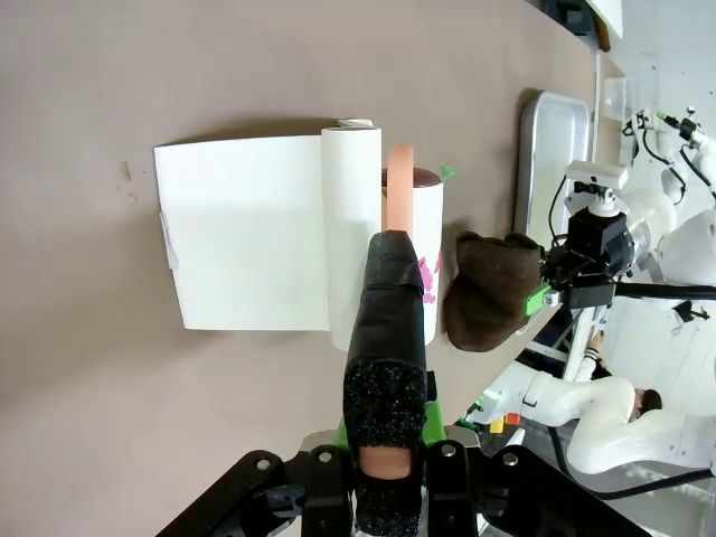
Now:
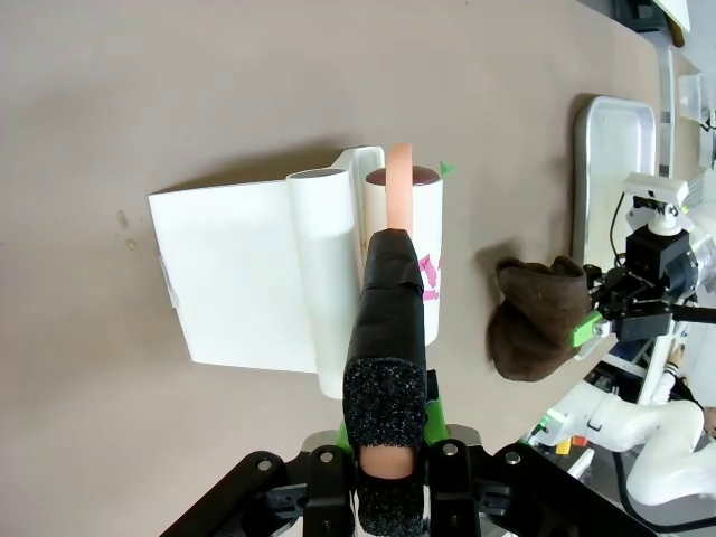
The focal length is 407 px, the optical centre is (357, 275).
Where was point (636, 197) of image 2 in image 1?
[577, 182]
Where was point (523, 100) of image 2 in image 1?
[480, 90]
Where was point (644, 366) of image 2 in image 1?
[565, 351]
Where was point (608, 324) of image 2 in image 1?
[556, 295]
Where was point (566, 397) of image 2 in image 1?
[501, 376]
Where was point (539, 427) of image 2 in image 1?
[475, 406]
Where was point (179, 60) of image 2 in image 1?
[196, 15]
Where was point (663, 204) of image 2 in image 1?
[604, 188]
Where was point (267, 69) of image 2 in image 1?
[275, 36]
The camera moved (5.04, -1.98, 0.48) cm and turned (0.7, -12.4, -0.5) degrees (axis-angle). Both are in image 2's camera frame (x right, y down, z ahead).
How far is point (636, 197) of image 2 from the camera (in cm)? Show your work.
Match in image 1: (577, 182)
Lens distortion: too large to triangulate
Depth: about 36.5 cm
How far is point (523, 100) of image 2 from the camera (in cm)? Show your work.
Match in image 1: (480, 90)
Lens distortion: too large to triangulate
Depth: about 34.2 cm
